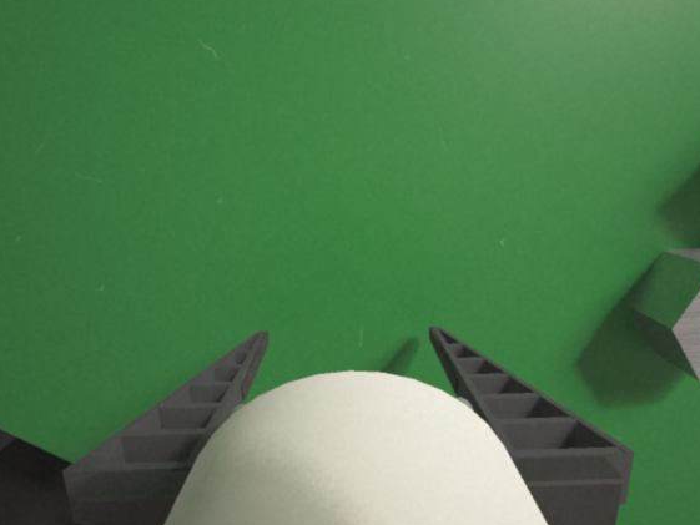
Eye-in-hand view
[request] Range to the nut at column 686, row 306? Tell me briefly.
[reply] The nut at column 686, row 306 is at a depth of 11.7 cm.
[request] Please tell me the depth of the spot at column 412, row 297 as seen from the camera. Tell me briefly.
[reply] In this image, the depth of the spot at column 412, row 297 is roughly 13.8 cm.
[request] What is the distance between the camera and the spot at column 423, row 48? Tell me briefly.
[reply] The range from the camera to the spot at column 423, row 48 is 11.7 cm.
